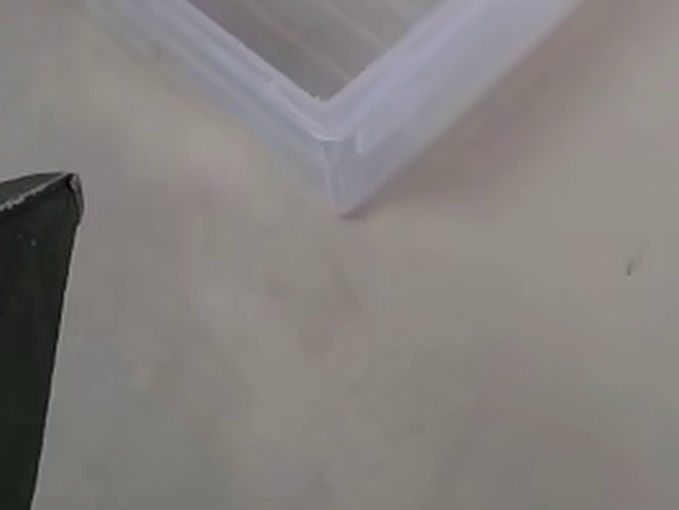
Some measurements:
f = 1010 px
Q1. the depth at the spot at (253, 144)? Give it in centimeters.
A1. 23.1 cm.

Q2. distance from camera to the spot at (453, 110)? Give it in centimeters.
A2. 22.5 cm.

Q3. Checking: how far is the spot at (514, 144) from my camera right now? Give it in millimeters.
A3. 228 mm.

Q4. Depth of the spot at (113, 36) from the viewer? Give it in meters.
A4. 0.246 m.

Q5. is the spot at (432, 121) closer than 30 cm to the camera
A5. Yes.

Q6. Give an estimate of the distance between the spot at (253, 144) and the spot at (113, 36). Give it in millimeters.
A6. 50 mm.

